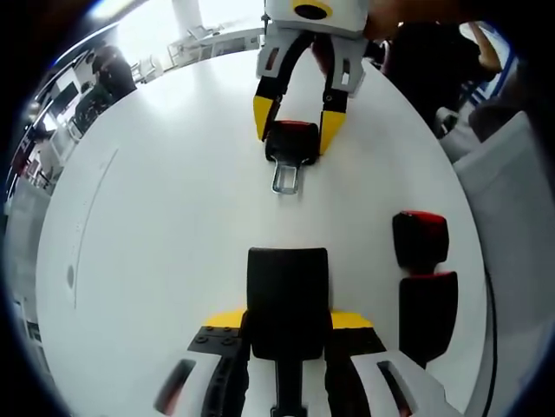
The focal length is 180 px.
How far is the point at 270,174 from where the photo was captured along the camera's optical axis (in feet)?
0.561

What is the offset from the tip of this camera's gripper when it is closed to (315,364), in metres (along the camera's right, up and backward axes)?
(0.019, -0.051, 0.006)

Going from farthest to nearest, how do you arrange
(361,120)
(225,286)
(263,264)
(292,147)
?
(361,120) → (292,147) → (225,286) → (263,264)

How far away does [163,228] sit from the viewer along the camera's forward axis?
0.497 feet

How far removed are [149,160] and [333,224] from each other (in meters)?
0.242

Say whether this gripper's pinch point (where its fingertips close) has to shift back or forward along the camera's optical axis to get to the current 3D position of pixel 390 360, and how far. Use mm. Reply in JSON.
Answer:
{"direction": "back", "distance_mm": 69}

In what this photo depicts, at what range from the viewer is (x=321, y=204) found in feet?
0.520

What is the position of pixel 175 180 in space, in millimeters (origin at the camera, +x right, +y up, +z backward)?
(-121, 45, -172)

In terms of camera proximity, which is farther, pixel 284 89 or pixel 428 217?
pixel 284 89

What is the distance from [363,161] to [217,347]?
20.1cm

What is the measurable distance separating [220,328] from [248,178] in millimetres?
132

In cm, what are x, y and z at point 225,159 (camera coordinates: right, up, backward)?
(-6.4, 6.6, -18.0)

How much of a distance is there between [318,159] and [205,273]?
150 millimetres

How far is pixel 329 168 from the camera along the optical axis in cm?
17.3

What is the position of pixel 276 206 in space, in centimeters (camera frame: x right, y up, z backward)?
(-0.9, 1.3, -15.8)

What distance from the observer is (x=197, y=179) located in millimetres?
171

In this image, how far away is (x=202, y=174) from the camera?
0.568 feet

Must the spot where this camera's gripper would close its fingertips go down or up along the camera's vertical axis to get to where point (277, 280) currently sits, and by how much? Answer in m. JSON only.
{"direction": "up", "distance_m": 0.025}

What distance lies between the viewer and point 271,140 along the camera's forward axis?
162mm

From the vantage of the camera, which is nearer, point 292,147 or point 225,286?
point 225,286

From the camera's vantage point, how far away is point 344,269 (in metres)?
0.137

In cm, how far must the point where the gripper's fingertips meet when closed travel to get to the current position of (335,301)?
3.6

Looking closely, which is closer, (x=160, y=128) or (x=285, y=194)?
(x=285, y=194)

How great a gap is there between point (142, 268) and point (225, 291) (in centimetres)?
9.3

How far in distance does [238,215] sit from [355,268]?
10.7 centimetres

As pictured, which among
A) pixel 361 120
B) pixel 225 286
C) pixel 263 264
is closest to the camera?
pixel 263 264

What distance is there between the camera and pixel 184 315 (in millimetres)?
122
